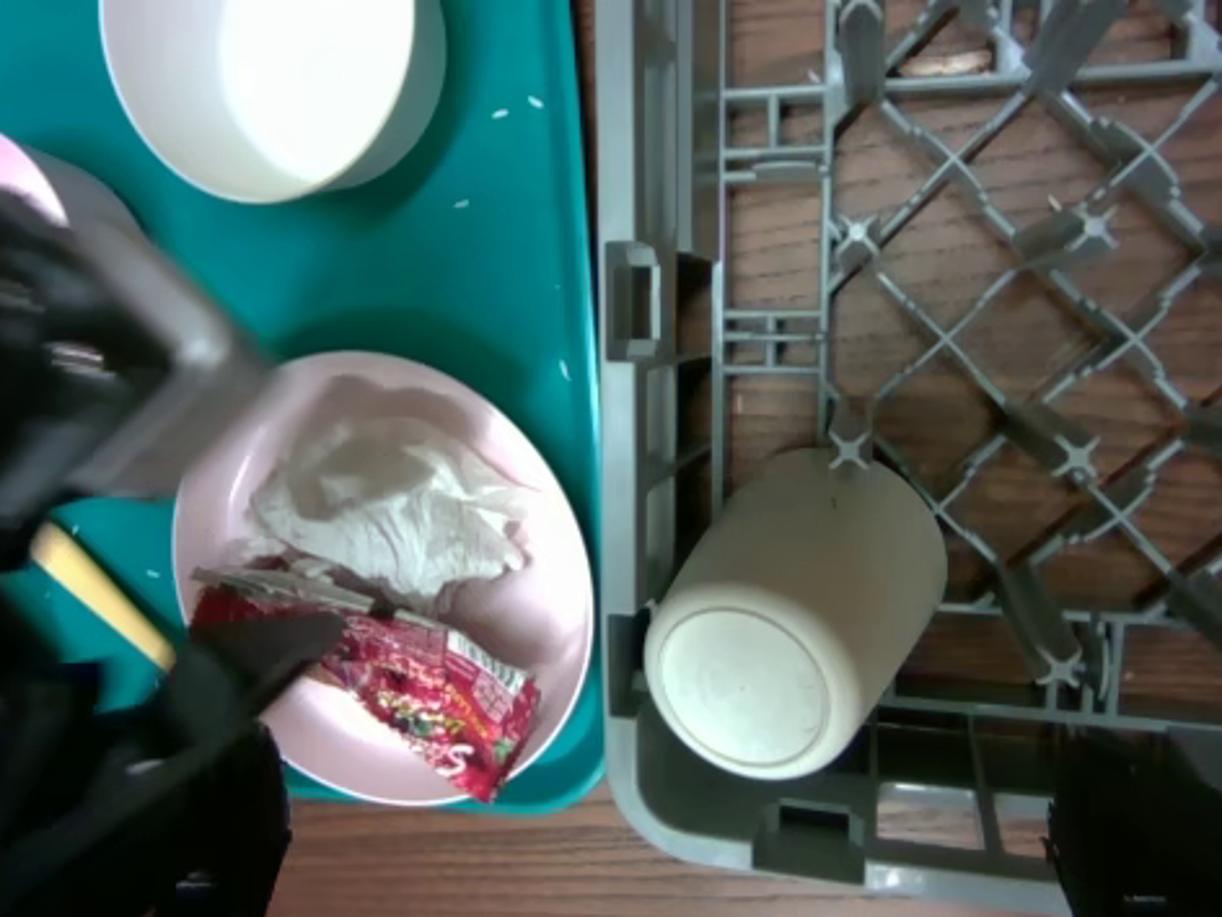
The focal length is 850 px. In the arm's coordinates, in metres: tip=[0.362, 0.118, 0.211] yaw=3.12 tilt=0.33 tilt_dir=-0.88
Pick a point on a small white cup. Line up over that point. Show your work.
Small white cup: at (790, 612)
Going straight down, the gripper lands at: (786, 492)
Gap right in the picture ≈ 0.006 m
Gap up in the picture ≈ -0.018 m
Picture right, in the arm's axes = (cos(yaw), sin(yaw)) = (cos(3.12), sin(3.12)) = (-1.000, 0.022)
Picture up, in the arm's axes = (-sin(yaw), cos(yaw)) = (-0.022, -1.000)
Move = gap right × picture right + gap up × picture up = 0.006 × (-1.000, 0.022) + (-0.018) × (-0.022, -1.000) = (-0.006, 0.018) m
New position = tip + move = (0.362, 0.118) + (-0.006, 0.018) = (0.356, 0.136) m
Length of the move = √((-0.006)² + 0.018²) = 0.019 m
Already lined up (within 0.02 m)? 0.019 < 0.02, so yes
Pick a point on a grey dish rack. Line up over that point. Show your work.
Grey dish rack: at (1140, 260)
Going straight down, the gripper lands at: (786, 492)
Gap right in the picture ≈ 0.105 m
Gap up in the picture ≈ 0.068 m
Picture right, in the arm's axes = (cos(yaw), sin(yaw)) = (cos(3.12), sin(3.12)) = (-1.000, 0.022)
Picture up, in the arm's axes = (-sin(yaw), cos(yaw)) = (-0.022, -1.000)
Move = gap right × picture right + gap up × picture up = 0.105 × (-1.000, 0.022) + 0.068 × (-0.022, -1.000) = (-0.106, -0.066) m
New position = tip + move = (0.362, 0.118) + (-0.106, -0.066) = (0.256, 0.052) m
Length of the move = √((-0.106)² + (-0.066)²) = 0.125 m
Already lined up (within 0.02 m)? 0.125 ≥ 0.02, so no
